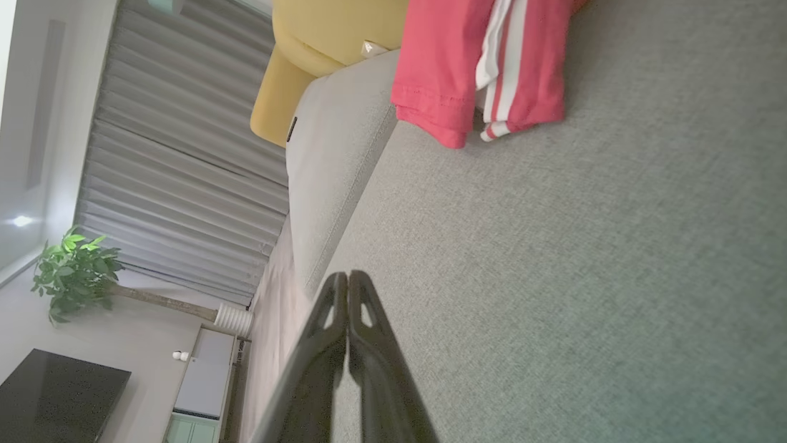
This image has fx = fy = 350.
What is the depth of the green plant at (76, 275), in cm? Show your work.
Physical size ≈ 75.2 cm
Opposite edges: (63, 322), (86, 240)
Apparent size = sqrt((86 - 63)^2 + (322 - 240)^2) = 85 px
Depth = focal length * physical size / apparent size = 350 * 75.2 / 85 = 309.6 cm
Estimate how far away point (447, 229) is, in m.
0.229
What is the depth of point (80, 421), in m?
2.266
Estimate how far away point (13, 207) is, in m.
3.121
